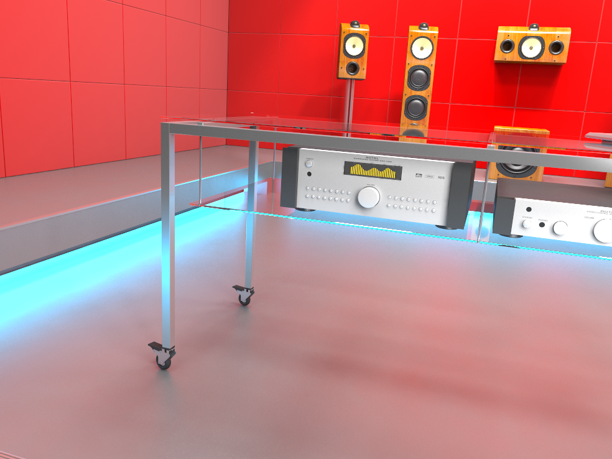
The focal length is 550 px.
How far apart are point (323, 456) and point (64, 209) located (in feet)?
5.16

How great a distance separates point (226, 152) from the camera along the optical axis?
15.1ft

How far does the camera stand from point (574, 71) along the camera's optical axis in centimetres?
412

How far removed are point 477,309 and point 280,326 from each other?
2.57ft

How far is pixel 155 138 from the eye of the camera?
410cm

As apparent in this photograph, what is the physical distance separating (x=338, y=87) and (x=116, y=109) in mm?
1922

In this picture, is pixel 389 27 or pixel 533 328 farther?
pixel 389 27

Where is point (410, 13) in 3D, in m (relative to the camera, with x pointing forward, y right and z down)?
(4.41, 0.83, -1.73)

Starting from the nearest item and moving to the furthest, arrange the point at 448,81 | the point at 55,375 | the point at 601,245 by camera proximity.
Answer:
1. the point at 601,245
2. the point at 55,375
3. the point at 448,81

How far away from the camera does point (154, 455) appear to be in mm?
1174

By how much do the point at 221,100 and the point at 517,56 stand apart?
2.50 m

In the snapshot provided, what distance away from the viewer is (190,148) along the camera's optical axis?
181 inches

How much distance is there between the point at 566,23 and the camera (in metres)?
4.08

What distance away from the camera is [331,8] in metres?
4.60

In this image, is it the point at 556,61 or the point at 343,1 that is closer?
the point at 556,61

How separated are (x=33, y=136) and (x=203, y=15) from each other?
205 cm

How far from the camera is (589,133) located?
1.39 metres

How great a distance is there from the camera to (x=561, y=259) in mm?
2879

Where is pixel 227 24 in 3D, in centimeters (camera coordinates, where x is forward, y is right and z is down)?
(492, -69, -182)

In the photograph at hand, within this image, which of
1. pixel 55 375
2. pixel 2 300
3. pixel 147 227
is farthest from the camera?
pixel 147 227

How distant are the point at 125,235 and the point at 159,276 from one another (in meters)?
0.69

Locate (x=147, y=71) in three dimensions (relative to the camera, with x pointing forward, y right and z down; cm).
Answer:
(390, -112, -111)

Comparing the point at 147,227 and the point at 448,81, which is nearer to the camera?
the point at 147,227
